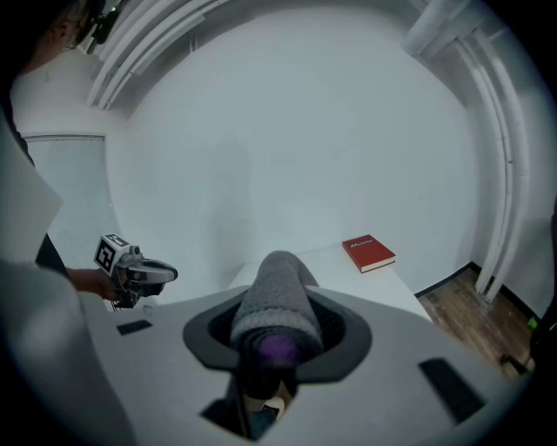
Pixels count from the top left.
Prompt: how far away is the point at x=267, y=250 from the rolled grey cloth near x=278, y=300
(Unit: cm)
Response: 78.3 cm or so.

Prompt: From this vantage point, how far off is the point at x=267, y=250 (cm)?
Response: Looks like 82.2 cm.

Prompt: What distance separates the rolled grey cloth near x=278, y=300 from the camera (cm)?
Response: Approximately 5.7 cm.

